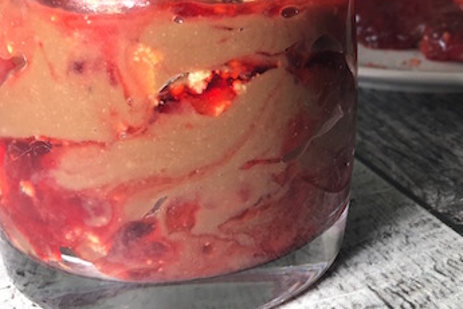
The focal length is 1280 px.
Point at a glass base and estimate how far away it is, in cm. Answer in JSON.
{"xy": [175, 293], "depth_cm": 27.5}
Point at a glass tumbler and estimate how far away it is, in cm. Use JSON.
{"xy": [165, 77], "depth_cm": 26.7}
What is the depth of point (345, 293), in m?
0.289
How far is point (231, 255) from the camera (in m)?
0.277
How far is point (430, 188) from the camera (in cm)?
33.9
